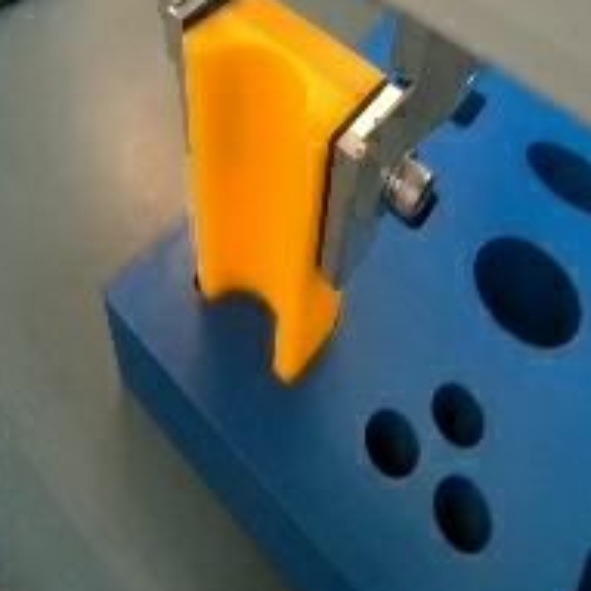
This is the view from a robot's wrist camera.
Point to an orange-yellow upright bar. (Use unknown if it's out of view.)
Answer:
(258, 190)
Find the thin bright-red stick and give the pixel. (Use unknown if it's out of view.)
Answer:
unknown
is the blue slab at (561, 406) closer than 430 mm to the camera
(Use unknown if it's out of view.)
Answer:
Yes
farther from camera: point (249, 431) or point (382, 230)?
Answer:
point (382, 230)
